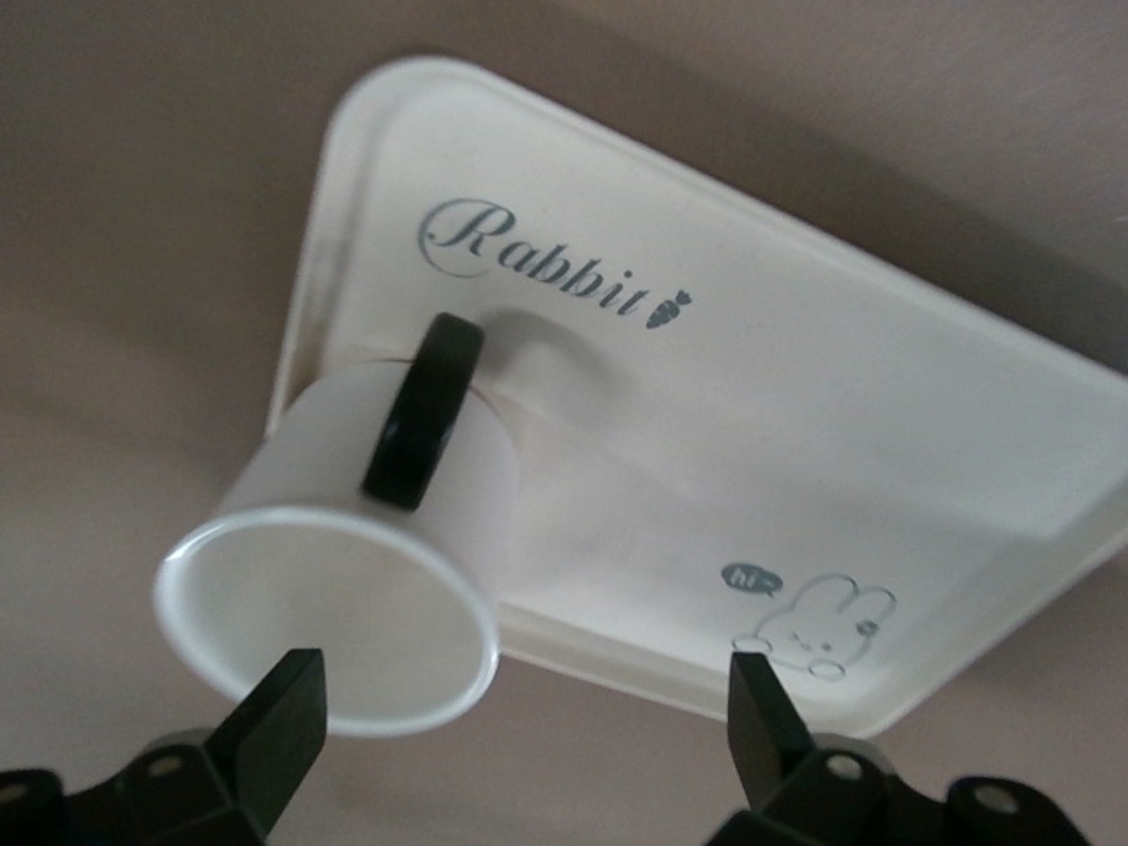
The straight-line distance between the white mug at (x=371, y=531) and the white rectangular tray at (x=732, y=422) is 13.5 cm.
